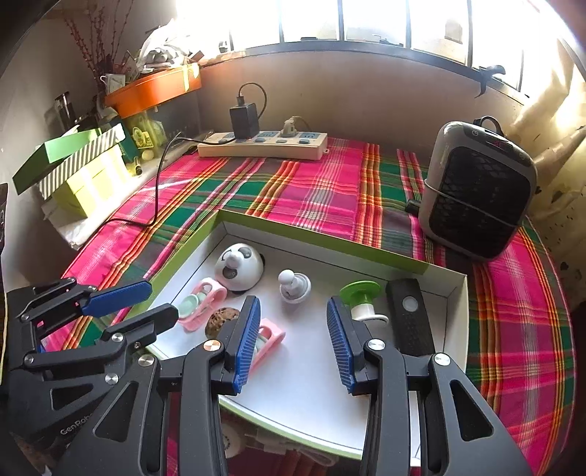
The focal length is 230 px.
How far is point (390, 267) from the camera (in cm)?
17.1
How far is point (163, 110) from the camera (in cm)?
39.8
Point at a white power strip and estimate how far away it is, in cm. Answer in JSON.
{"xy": [264, 144], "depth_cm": 35.9}
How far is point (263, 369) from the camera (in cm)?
14.2
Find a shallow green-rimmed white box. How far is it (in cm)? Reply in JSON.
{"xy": [453, 293], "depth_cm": 15.2}
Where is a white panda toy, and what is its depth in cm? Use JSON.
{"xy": [238, 267], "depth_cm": 18.4}
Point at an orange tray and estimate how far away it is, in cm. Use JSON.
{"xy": [154, 91], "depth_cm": 33.0}
